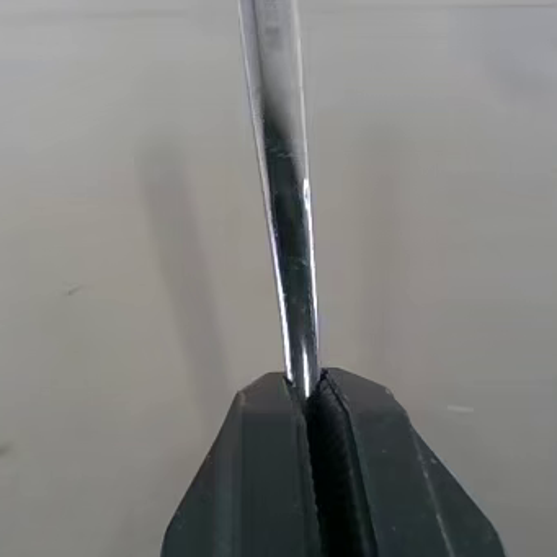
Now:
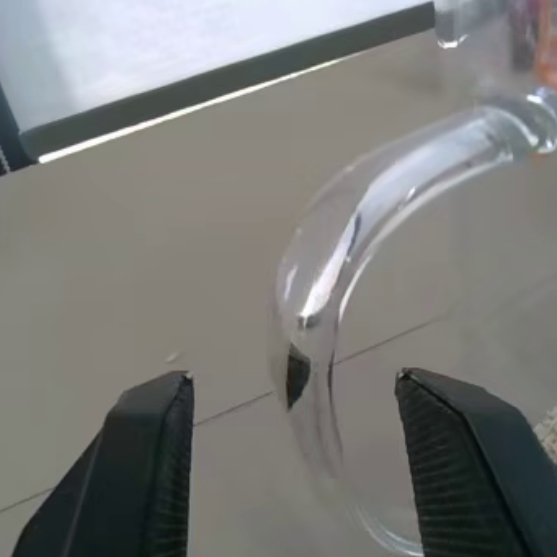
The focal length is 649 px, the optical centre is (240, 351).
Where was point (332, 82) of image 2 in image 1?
out of view
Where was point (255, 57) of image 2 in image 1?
out of view
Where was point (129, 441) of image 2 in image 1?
on the gripper
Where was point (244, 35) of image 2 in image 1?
out of view
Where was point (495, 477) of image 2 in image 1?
on the gripper
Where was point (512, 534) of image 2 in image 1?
on the gripper
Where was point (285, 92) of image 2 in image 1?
out of view
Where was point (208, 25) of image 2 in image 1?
out of view
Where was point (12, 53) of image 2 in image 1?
out of view
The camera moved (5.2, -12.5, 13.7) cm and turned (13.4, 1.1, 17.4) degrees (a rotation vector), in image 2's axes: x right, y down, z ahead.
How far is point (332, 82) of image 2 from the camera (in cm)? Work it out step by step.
In image 1: out of view, so can't triangulate
Depth by eye ≈ 49.7 cm
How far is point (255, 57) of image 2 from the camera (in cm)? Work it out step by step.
In image 1: out of view, so can't triangulate
Depth by eye ≈ 67.6 cm
